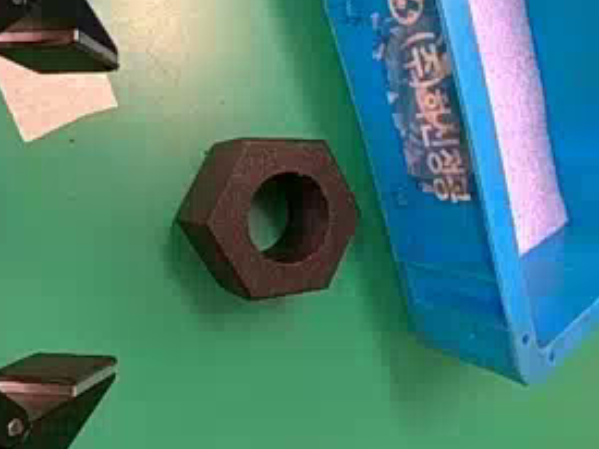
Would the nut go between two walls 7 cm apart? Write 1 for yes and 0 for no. 0
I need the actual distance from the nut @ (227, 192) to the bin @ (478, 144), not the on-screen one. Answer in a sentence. The distance from the nut to the bin is 13.6 cm.
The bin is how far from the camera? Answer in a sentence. The camera's distance to the bin comes out to 25.6 cm.
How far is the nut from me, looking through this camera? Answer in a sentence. The distance from the camera to the nut is 23.8 cm.
